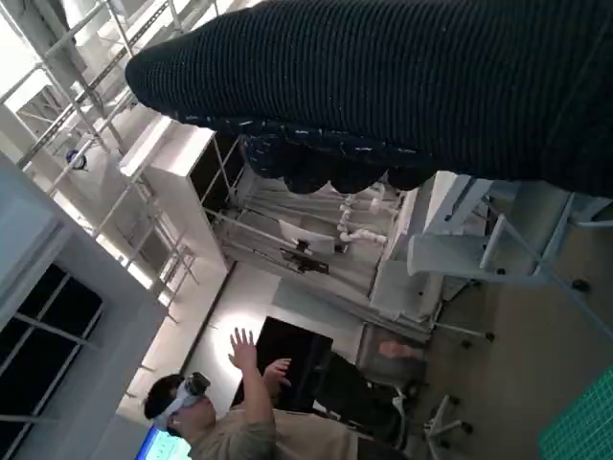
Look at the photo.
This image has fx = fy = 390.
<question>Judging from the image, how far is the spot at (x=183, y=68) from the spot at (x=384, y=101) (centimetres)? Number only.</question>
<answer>4.5</answer>
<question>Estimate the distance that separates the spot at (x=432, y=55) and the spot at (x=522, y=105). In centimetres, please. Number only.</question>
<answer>1.7</answer>
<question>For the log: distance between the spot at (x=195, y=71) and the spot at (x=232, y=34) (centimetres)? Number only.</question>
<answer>1.1</answer>
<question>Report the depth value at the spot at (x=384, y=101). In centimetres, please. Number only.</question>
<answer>7.2</answer>
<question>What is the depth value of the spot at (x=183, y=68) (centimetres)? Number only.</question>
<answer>8.5</answer>
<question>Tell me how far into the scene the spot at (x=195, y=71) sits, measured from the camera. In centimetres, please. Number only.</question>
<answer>8.4</answer>
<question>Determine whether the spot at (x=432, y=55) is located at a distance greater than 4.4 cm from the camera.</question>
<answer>yes</answer>
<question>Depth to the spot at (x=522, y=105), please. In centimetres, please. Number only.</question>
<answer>6.4</answer>
